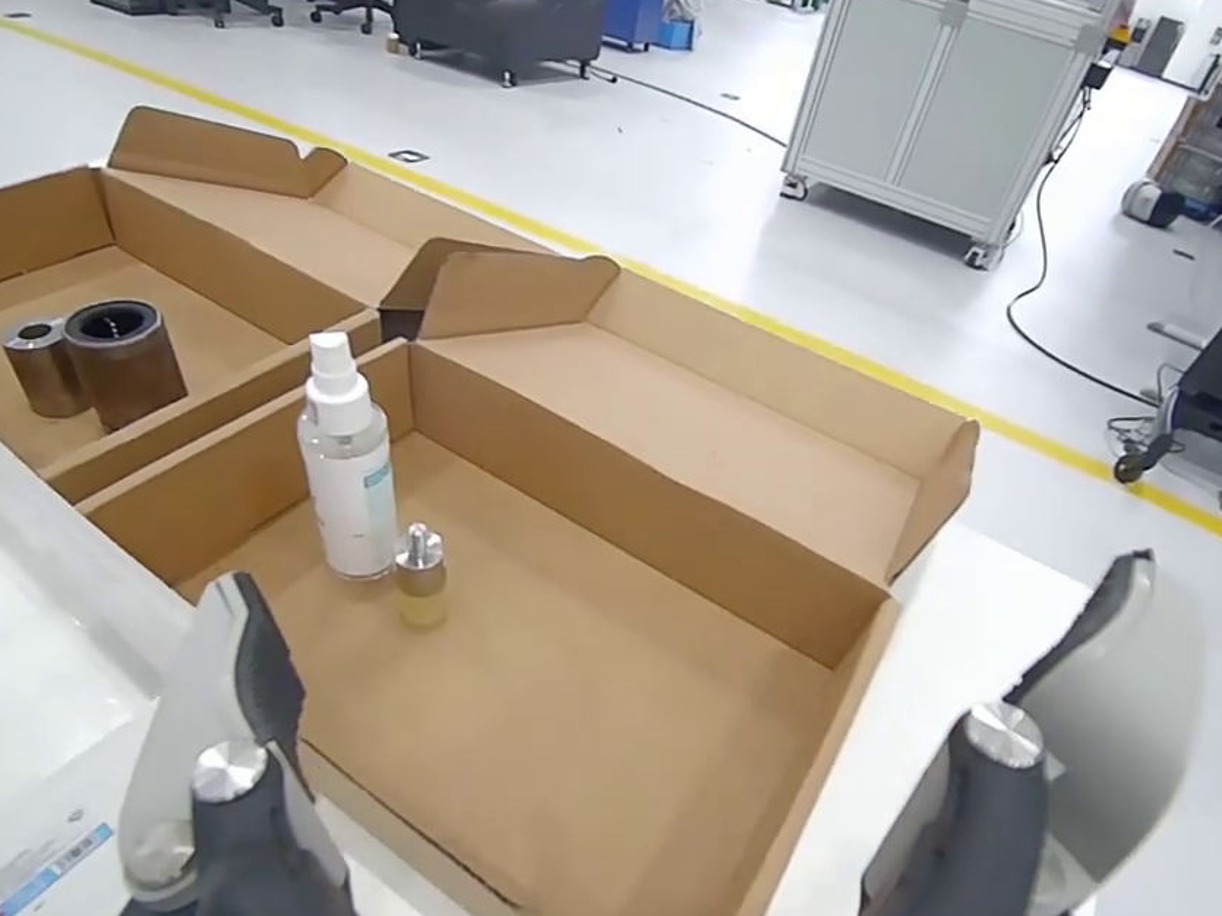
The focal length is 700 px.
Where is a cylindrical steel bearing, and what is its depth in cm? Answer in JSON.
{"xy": [128, 370], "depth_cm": 38.7}
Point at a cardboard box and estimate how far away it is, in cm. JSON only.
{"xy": [675, 509], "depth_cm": 38.6}
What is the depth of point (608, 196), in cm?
237.5
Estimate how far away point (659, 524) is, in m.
0.398
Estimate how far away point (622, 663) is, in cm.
36.6
